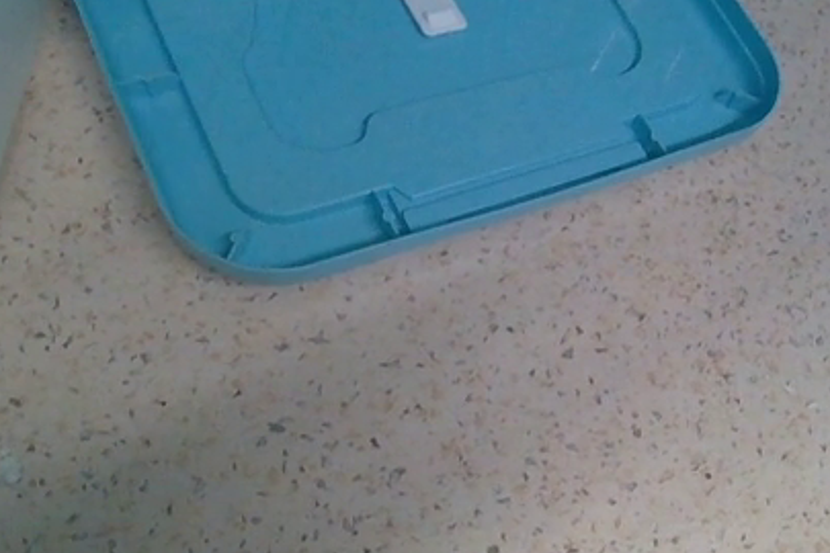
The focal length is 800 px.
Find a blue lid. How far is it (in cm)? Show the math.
Location: (371, 54)
Endpoints: (103, 65), (773, 65)
Size in pixels = 773 − 103 = 670 px
Actual size ≈ 25.5 cm
Depth = focal length × actual size / size in pixels = 800 × 25.5 / 670 = 30.4 cm
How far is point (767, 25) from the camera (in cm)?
35.7
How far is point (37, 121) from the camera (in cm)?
26.2
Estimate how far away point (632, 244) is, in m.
0.29
